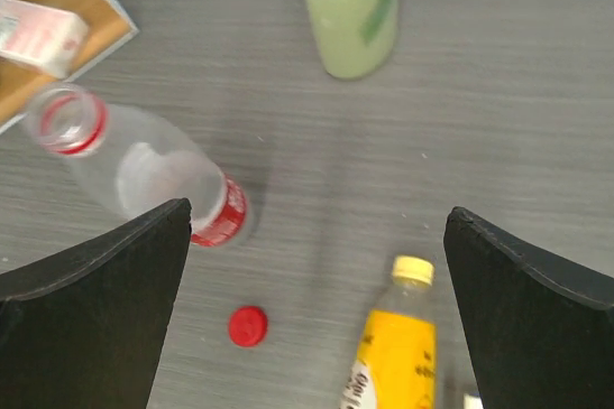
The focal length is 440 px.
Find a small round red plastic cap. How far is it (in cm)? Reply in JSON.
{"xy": [247, 322], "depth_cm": 35.4}
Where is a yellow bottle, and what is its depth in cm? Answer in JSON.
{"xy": [390, 389], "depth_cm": 28.3}
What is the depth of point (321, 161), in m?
0.405
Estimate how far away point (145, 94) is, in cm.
45.9
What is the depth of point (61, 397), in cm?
7.9
